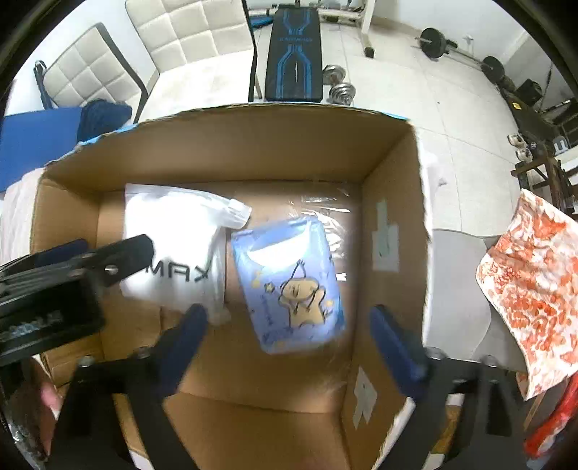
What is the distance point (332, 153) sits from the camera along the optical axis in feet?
0.468

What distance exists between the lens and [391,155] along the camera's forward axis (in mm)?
123

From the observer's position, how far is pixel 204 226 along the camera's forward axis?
0.523ft

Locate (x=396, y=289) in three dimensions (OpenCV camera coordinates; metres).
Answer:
(0.065, 0.026, 0.119)

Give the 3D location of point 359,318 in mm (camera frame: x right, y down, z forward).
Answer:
(62, 64, 179)

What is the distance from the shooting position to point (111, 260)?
0.078 meters

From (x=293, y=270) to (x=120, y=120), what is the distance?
88.3 cm

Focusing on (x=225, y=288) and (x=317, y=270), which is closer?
(x=317, y=270)

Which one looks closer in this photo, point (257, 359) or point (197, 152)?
point (197, 152)

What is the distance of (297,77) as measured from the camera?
34.70 inches

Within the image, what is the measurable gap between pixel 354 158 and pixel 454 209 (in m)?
1.118

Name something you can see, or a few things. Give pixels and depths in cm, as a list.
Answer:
- cardboard box (252, 144): 13.5 cm
- blue cartoon packet (289, 285): 16.4 cm

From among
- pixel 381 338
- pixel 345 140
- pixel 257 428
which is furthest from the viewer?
pixel 257 428

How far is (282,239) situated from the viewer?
0.166 m

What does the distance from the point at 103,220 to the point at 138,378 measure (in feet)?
0.846

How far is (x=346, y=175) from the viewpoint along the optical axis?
17.8 cm

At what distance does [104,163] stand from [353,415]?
1.021 ft

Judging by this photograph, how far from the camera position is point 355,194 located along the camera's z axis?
0.193 metres
